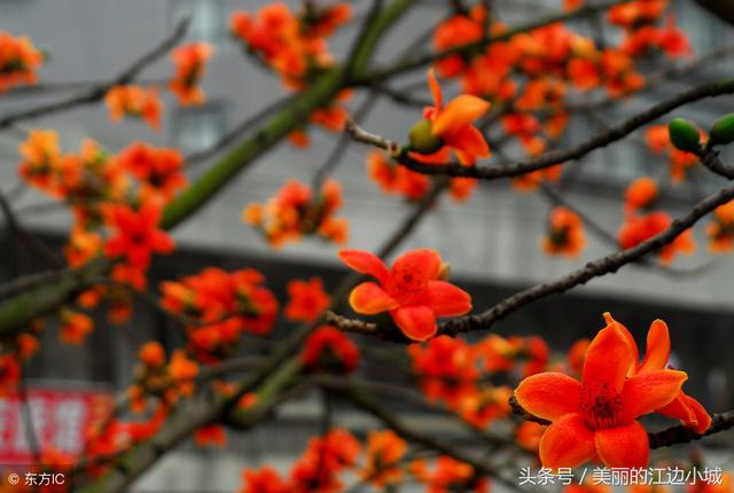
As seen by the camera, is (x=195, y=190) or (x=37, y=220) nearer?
(x=195, y=190)

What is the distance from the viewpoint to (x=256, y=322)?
3.54 m

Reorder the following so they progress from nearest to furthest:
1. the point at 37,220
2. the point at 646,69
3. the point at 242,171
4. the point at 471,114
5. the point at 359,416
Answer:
the point at 471,114, the point at 242,171, the point at 37,220, the point at 359,416, the point at 646,69

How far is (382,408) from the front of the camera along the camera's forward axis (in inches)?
126

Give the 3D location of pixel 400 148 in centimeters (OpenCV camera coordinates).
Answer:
(5, -13, 143)

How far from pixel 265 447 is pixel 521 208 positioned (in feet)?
16.9

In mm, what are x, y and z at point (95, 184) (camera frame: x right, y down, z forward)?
(-1139, -263, 4453)

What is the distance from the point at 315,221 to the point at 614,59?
149 cm

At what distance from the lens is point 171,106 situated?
16516mm

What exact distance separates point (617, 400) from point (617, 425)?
0.08 feet

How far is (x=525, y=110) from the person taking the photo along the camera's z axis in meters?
3.44

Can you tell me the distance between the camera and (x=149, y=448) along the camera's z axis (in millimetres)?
2949

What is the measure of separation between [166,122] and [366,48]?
43.8ft

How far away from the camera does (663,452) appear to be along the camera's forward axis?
319cm

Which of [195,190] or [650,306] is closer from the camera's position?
[195,190]

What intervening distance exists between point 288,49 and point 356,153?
10.9 metres

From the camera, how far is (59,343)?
1313 centimetres

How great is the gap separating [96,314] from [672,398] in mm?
11144

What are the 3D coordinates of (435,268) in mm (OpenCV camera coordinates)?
(87, 29, 1352)

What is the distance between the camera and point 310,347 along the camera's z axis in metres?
3.34

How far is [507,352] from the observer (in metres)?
4.56

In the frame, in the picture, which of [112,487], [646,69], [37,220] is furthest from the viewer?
[646,69]
